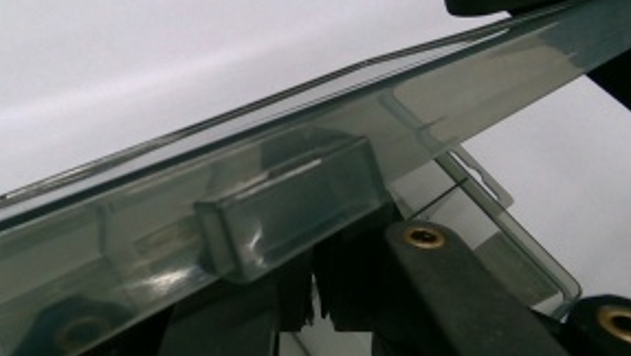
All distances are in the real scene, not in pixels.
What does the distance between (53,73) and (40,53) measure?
1.6cm

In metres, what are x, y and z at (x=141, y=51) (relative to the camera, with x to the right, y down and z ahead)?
(-0.096, -0.070, 0.256)

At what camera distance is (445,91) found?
0.082 meters

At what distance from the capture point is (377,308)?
8.0 cm

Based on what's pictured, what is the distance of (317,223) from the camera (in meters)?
0.070

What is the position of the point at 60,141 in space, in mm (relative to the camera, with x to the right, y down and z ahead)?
(-117, -17, 208)

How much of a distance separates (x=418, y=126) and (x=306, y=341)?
0.450ft

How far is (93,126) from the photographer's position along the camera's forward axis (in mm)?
219

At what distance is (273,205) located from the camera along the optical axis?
65 millimetres

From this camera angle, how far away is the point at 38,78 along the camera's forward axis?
0.224 metres

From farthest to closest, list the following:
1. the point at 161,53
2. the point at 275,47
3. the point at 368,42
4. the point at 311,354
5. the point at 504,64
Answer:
1. the point at 368,42
2. the point at 275,47
3. the point at 161,53
4. the point at 311,354
5. the point at 504,64

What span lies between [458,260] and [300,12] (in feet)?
0.931

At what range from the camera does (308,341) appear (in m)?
0.193

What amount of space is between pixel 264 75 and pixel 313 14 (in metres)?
0.078

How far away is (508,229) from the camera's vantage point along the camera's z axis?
22.0 centimetres

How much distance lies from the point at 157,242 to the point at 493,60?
0.213 ft

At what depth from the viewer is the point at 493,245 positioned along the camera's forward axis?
0.226 meters

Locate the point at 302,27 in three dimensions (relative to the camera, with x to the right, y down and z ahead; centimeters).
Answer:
(-0.9, -10.0, 31.4)

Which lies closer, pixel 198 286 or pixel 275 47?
pixel 198 286

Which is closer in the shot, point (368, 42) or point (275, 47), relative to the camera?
point (275, 47)

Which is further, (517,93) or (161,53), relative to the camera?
(161,53)

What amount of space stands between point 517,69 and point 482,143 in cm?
22.6

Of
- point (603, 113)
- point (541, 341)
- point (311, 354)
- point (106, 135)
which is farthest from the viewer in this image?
point (603, 113)
